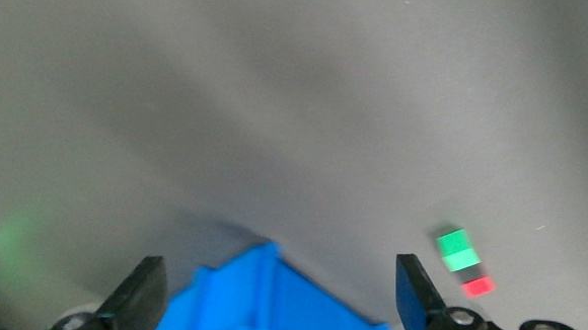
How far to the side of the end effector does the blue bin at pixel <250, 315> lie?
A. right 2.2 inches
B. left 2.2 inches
B
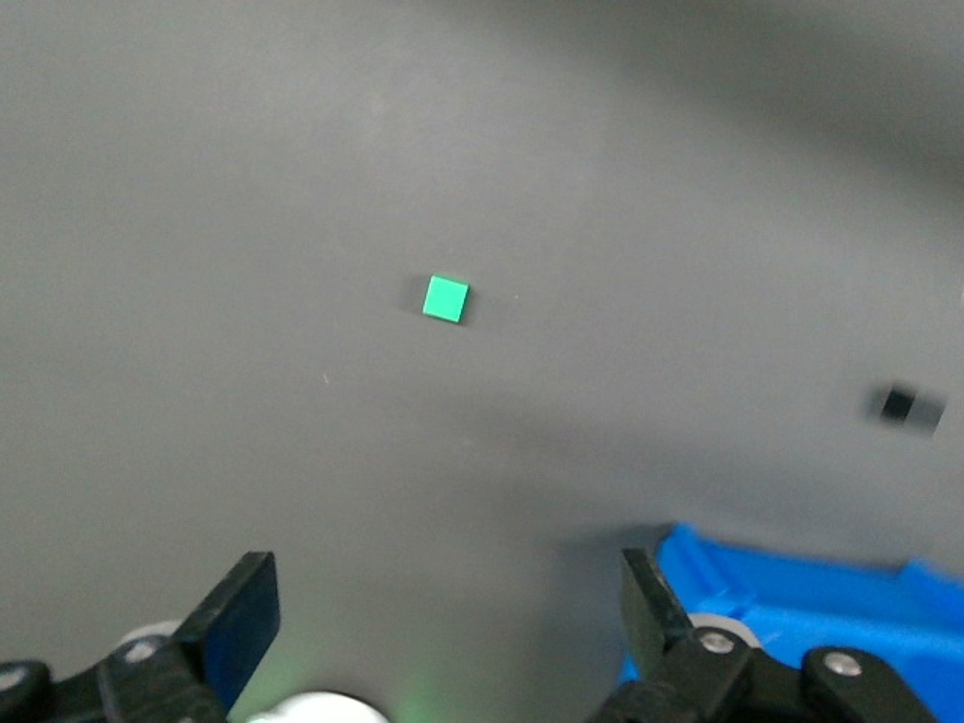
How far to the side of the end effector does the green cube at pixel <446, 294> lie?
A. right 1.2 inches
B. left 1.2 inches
B
